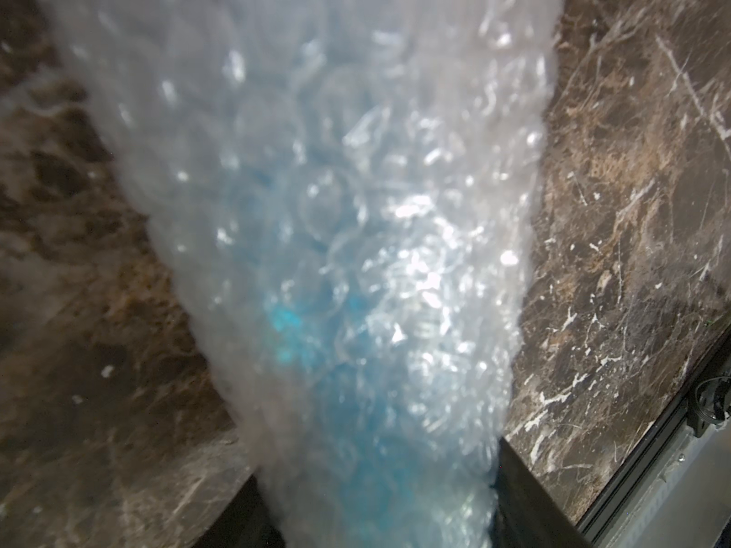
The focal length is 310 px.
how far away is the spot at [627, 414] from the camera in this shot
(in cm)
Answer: 23.6
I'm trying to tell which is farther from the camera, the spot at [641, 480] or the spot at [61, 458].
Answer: spot at [641, 480]
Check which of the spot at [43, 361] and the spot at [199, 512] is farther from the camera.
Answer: spot at [199, 512]
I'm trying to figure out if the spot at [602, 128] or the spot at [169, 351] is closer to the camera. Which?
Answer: spot at [169, 351]
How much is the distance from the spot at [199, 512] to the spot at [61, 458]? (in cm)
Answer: 4.3
